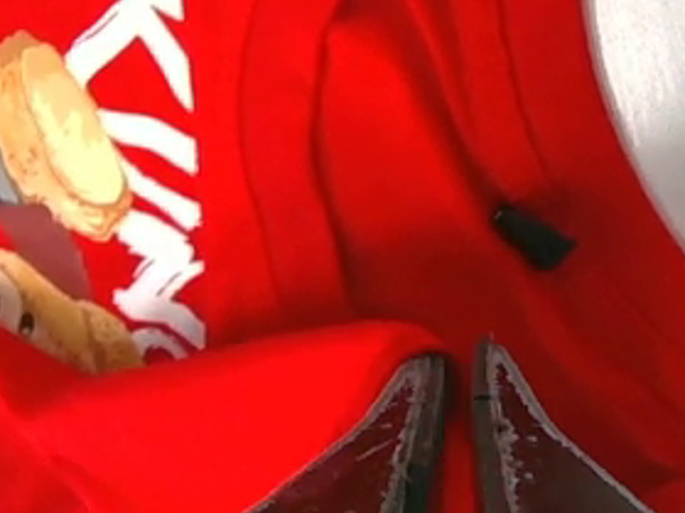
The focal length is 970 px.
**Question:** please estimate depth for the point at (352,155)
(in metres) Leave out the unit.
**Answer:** 0.205

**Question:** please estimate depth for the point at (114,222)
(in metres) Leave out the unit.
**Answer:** 0.288

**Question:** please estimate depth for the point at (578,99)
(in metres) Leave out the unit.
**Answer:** 0.171

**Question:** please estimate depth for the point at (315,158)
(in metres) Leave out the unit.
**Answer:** 0.213

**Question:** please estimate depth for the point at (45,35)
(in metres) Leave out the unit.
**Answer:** 0.275

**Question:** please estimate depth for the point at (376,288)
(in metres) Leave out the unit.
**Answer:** 0.217

